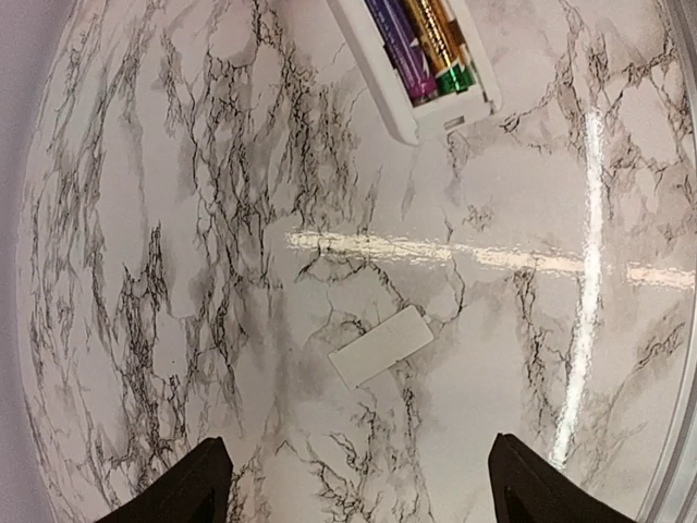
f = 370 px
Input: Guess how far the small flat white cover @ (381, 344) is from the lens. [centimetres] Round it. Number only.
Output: 21
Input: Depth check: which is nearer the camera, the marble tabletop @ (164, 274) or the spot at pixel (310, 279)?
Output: spot at pixel (310, 279)
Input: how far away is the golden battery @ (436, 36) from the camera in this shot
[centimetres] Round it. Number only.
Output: 9
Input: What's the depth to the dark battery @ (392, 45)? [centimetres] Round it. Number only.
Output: 9
